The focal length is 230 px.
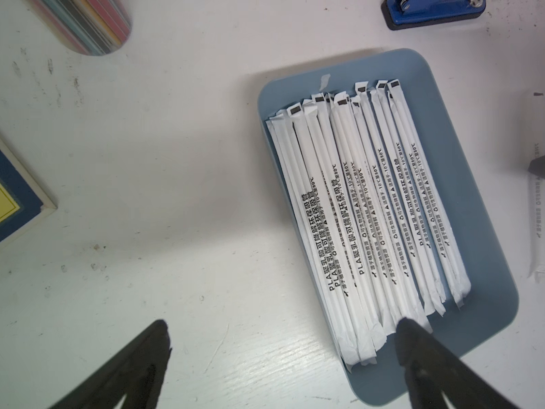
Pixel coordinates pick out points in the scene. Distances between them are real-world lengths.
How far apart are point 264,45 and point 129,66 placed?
134 millimetres

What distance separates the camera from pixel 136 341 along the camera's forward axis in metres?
0.080

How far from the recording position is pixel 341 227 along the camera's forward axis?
222mm

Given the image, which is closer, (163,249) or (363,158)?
(163,249)

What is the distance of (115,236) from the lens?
0.686 ft

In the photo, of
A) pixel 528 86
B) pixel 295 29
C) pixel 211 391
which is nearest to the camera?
pixel 211 391

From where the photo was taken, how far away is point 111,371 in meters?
0.068

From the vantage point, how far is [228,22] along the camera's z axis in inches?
9.66

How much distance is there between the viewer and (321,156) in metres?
0.229

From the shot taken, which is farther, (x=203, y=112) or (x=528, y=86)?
(x=528, y=86)

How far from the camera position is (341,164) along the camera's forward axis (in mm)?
236

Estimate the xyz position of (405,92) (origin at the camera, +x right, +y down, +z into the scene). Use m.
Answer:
(0.151, -0.119, 0.249)

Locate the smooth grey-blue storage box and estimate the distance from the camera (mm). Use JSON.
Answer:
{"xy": [439, 141], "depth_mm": 230}

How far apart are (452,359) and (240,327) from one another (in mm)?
175

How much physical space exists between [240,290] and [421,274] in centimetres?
18.4

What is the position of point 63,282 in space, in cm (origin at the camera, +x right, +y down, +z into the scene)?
(-17.0, 5.9, 20.1)

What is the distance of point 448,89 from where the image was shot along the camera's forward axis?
26.8cm

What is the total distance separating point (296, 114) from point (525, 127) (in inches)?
12.17
